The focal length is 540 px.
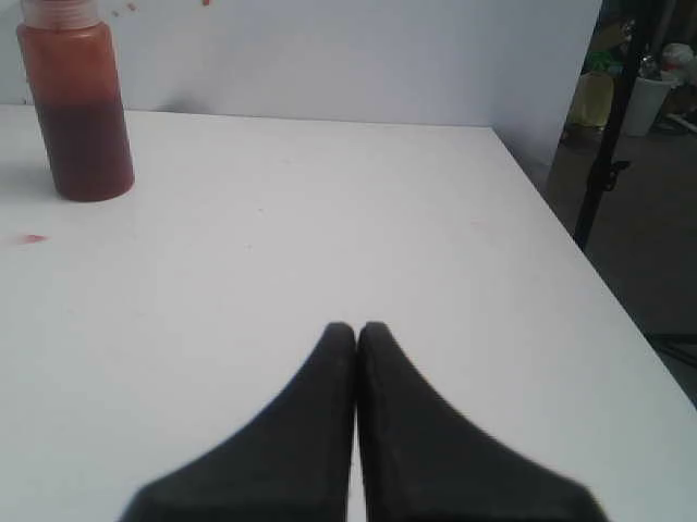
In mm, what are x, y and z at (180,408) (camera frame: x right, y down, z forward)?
(-100, 101, 323)

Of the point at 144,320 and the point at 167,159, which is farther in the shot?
the point at 167,159

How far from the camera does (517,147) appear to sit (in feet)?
2.525

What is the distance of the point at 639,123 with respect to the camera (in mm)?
3278

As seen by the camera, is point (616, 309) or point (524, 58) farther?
point (524, 58)

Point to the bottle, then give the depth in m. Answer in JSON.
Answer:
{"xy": [76, 121], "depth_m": 0.486}

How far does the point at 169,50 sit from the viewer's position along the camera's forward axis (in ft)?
2.242

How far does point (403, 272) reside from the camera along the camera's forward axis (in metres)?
0.455

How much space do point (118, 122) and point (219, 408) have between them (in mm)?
312

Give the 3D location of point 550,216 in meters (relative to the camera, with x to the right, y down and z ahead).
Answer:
(0.210, -0.023, 0.558)

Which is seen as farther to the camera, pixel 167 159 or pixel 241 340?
pixel 167 159

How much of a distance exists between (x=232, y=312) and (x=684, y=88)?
3692mm

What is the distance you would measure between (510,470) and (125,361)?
0.335m

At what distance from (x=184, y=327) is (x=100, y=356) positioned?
0.055 meters

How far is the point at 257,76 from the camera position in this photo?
0.707 meters

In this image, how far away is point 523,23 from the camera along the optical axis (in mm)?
674

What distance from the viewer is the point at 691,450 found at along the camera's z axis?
1.072 feet

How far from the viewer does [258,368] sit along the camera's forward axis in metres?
0.353
